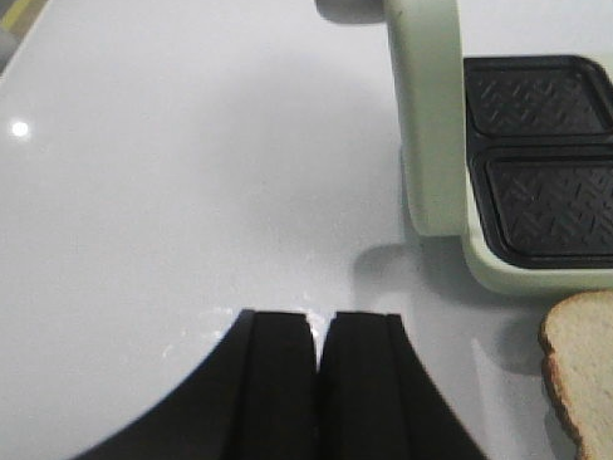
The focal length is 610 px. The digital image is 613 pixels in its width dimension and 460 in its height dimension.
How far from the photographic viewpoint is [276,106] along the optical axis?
0.619m

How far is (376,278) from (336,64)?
29.3cm

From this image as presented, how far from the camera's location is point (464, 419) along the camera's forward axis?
1.285 ft

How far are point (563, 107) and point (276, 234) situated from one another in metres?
0.258

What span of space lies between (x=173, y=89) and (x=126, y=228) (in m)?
0.195

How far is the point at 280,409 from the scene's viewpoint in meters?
0.089

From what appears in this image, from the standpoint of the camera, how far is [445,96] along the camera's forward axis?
0.288 metres

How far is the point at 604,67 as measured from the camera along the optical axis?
0.534m

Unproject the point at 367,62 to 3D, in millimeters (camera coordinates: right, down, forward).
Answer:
(66, -182, 664)

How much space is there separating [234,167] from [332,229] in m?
0.117

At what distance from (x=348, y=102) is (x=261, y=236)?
7.62 inches

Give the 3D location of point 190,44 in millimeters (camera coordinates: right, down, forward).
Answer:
(-132, -211, 703)

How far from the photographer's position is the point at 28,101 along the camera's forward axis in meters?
0.639

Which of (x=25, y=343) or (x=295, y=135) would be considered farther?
(x=295, y=135)

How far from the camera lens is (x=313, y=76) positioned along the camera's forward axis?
65.2 centimetres

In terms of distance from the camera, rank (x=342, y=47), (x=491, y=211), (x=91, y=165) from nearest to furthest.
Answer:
1. (x=491, y=211)
2. (x=91, y=165)
3. (x=342, y=47)

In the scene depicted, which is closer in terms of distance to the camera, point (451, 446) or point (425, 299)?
point (451, 446)

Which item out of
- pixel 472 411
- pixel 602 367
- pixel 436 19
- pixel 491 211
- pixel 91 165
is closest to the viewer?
pixel 436 19

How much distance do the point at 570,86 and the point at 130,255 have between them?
15.60 inches

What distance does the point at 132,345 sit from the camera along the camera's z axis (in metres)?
0.438

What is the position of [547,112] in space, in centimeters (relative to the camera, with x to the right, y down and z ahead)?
(19.8, -9.6, 50.1)

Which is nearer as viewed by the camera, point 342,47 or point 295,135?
point 295,135

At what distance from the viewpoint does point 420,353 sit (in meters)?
0.422
